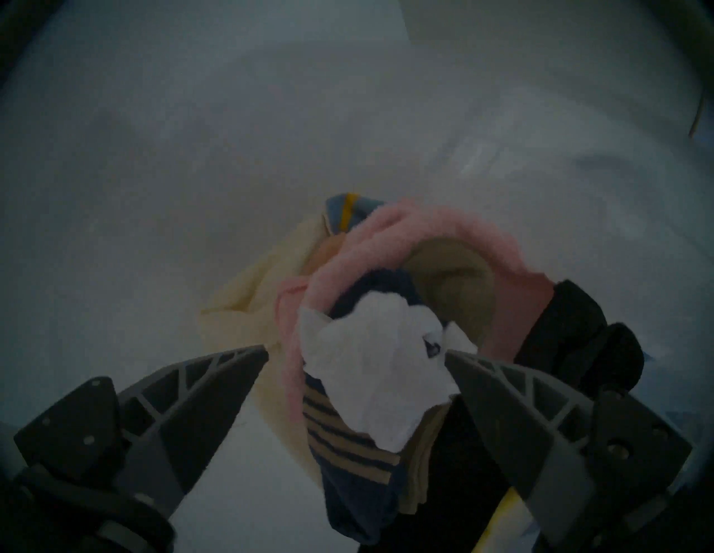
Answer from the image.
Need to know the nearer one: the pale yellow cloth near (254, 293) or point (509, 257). point (509, 257)
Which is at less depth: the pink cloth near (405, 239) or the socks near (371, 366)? socks
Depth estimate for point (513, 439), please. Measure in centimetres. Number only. 6.8
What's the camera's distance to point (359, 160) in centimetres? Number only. 44.1
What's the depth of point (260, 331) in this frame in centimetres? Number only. 27.2
